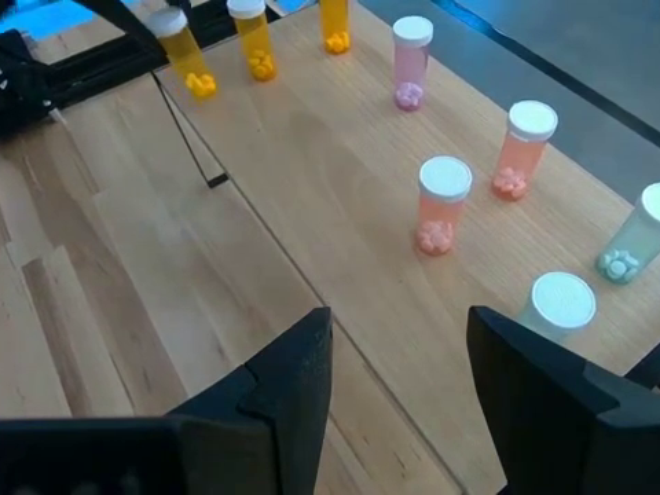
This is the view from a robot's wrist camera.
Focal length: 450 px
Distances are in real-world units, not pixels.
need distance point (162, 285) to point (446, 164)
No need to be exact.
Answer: Around 33cm.
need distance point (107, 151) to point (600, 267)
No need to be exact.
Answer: Around 54cm.
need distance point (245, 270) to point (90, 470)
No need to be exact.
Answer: Around 42cm.
